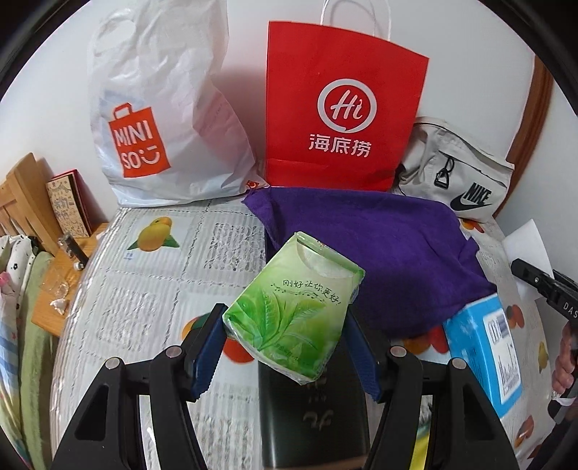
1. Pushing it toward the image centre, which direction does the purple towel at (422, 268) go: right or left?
left
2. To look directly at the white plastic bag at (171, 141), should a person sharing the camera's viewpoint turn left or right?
left
